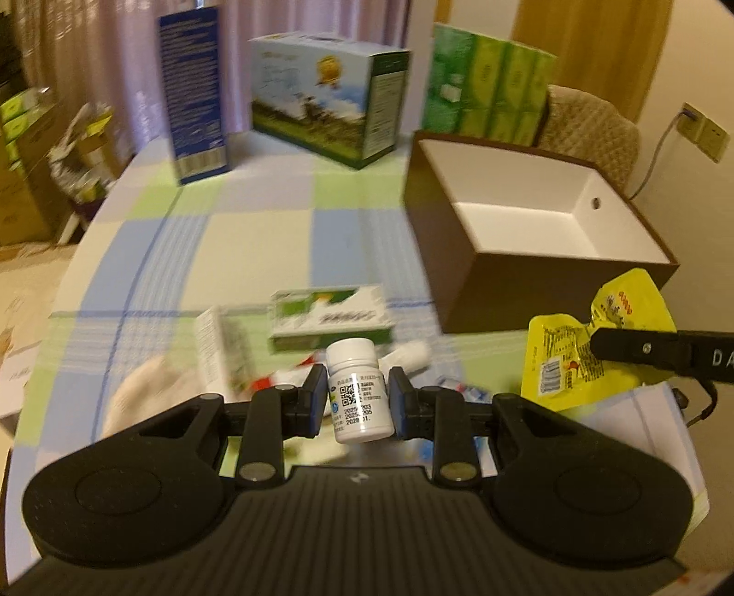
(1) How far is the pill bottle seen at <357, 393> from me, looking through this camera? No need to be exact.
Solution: 13 cm
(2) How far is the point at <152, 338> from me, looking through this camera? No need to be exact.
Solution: 30 cm
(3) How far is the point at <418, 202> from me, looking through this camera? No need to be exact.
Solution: 42 cm
